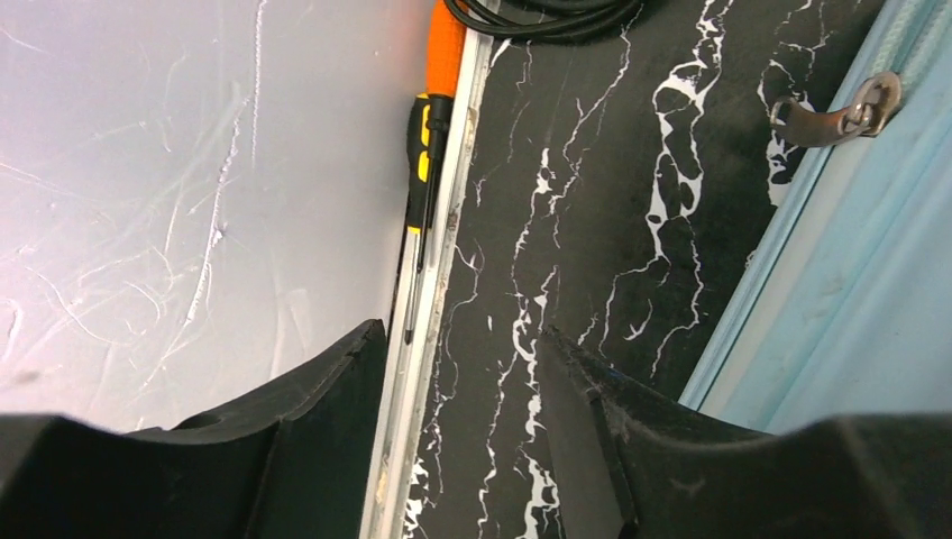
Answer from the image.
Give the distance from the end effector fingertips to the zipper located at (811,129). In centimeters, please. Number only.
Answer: 19.7
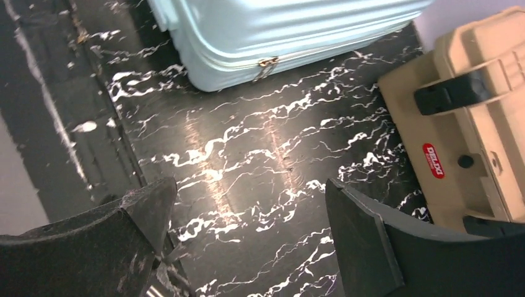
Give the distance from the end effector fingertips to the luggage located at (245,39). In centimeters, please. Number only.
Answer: 19.3
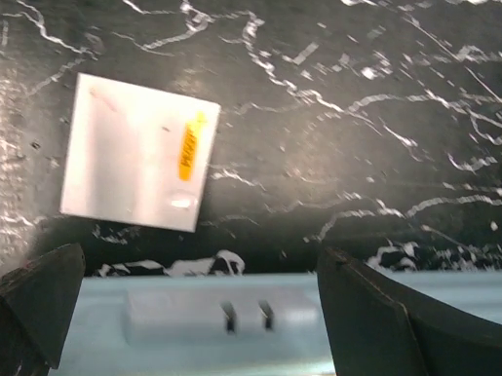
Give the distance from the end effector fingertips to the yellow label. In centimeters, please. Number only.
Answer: 11.1
